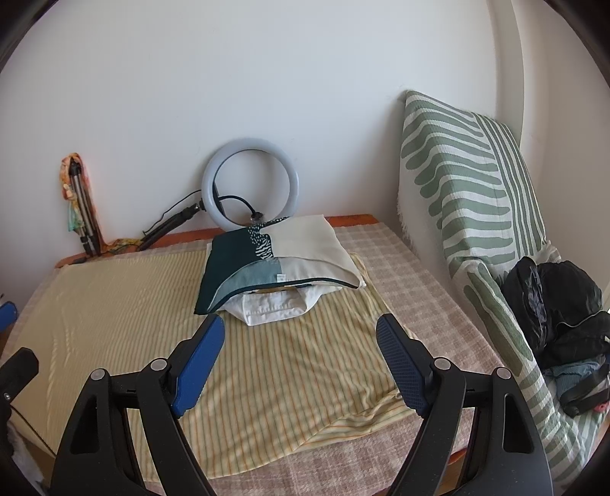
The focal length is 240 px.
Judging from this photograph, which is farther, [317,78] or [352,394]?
[317,78]

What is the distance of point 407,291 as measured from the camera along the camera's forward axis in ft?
1.308

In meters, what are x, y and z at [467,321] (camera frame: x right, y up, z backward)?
(0.278, -0.117, -0.318)

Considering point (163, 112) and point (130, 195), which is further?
point (130, 195)

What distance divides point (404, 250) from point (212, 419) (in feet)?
1.642

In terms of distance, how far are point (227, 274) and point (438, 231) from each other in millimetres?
478

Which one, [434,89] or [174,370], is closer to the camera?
[174,370]

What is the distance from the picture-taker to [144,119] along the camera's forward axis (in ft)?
1.299

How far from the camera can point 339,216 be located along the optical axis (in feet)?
2.246

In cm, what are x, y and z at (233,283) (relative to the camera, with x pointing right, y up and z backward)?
(-10.8, -4.6, -33.7)

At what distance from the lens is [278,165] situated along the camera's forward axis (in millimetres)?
555

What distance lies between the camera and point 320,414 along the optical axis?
220 millimetres

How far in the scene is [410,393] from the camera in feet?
0.222

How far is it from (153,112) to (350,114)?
50.3 cm

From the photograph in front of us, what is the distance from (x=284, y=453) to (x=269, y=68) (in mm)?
687

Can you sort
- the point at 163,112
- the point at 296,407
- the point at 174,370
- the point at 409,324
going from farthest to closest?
the point at 163,112
the point at 409,324
the point at 296,407
the point at 174,370

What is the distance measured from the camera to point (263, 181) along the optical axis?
0.569 m

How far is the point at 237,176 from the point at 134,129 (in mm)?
315

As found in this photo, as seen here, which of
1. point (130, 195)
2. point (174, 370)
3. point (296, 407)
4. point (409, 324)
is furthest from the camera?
point (130, 195)

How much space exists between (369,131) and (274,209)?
34.2cm

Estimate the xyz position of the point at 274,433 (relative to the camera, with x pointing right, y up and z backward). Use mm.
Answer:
(-35, -199, -199)

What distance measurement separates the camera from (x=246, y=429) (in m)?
0.205

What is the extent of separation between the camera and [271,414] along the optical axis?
0.221 metres
